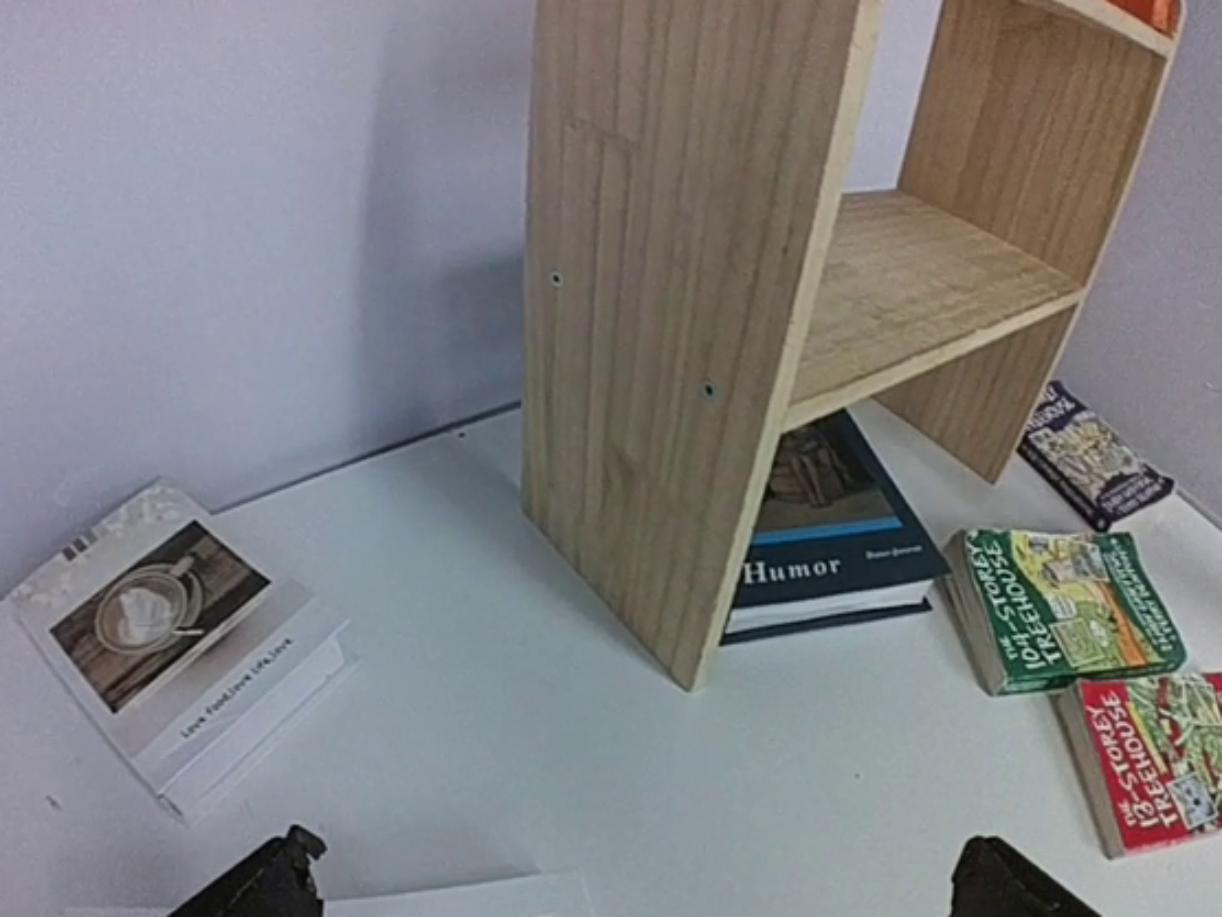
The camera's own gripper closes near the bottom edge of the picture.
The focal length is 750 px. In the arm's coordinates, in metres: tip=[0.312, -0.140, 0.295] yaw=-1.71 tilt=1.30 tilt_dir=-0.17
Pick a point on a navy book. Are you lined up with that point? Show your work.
Navy book: at (845, 553)
Where the gripper would land if lowered straight down: below the picture
Offset right in the picture ≈ 0.170 m
Offset up in the picture ≈ 0.331 m
Picture right, in the arm's axes = (cos(yaw), sin(yaw)) = (cos(-1.71), sin(-1.71)) = (-0.139, -0.990)
Picture up, in the arm's axes = (-sin(yaw), cos(yaw)) = (0.990, -0.139)
Move = offset right × picture right + offset up × picture up = 0.170 × (-0.139, -0.990) + 0.331 × (0.990, -0.139) = (0.304, -0.214) m
Target = tip + move = (0.312, -0.140) + (0.304, -0.214) = (0.616, -0.354) m
Length of the move = √(0.304² + (-0.214)²) = 0.372 m
Lined up (within 0.02 m)? 0.372 ≥ 0.02, so no
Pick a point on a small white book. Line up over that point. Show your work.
Small white book: at (190, 649)
Where the gripper would land if lowered straight down: below the picture
Offset right in the picture ≈ -0.246 m
Offset up in the picture ≈ 0.201 m
Picture right, in the arm's axes = (cos(yaw), sin(yaw)) = (cos(-1.71), sin(-1.71)) = (-0.139, -0.990)
Picture up, in the arm's axes = (-sin(yaw), cos(yaw)) = (0.990, -0.139)
Move = offset right × picture right + offset up × picture up = -0.246 × (-0.139, -0.990) + 0.201 × (0.990, -0.139) = (0.233, 0.216) m
Target = tip + move = (0.312, -0.140) + (0.233, 0.216) = (0.545, 0.076) m
Length of the move = √(0.233² + 0.216²) = 0.318 m
Lined up before the move (within 0.02 m)? 0.318 ≥ 0.02, so no
